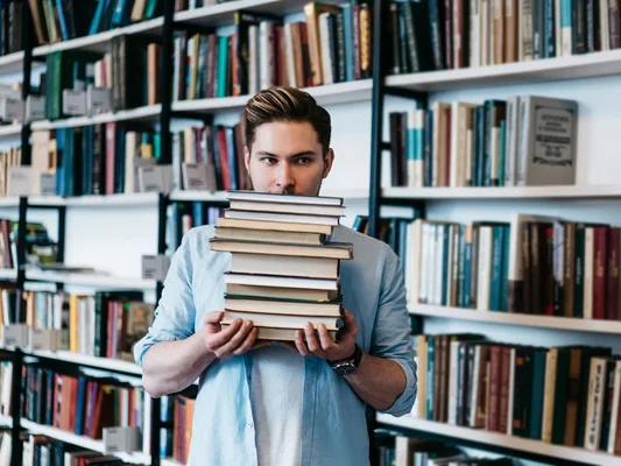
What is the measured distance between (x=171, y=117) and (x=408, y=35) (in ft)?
4.20

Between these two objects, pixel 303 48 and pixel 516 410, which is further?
pixel 303 48

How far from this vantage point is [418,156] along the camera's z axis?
2.89 m

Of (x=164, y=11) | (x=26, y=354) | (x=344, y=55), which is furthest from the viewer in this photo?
(x=26, y=354)

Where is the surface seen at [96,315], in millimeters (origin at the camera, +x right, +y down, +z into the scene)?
(-889, 341, 4034)

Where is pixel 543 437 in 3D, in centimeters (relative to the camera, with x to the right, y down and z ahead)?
(61, 54, 254)

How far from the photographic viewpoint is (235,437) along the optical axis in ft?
5.31

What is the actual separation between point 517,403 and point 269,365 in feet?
3.86

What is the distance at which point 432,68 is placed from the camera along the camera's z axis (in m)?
2.90

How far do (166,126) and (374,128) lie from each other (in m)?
1.08

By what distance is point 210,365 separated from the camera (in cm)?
168

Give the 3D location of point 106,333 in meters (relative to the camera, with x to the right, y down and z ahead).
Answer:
(-0.84, 0.42, 4.01)

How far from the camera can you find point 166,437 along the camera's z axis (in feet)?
12.2

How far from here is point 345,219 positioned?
3.35 m

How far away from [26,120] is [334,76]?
6.13ft

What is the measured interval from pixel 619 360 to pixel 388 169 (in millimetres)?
1158

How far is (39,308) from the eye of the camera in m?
4.35

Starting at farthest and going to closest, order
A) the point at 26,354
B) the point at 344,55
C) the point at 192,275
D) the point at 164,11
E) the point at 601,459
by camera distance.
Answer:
1. the point at 26,354
2. the point at 164,11
3. the point at 344,55
4. the point at 601,459
5. the point at 192,275

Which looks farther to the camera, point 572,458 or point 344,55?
point 344,55

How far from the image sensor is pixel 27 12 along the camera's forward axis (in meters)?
4.43

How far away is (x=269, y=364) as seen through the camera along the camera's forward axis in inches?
64.3

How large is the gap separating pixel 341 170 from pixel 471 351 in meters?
1.01

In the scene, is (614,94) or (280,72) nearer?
(614,94)
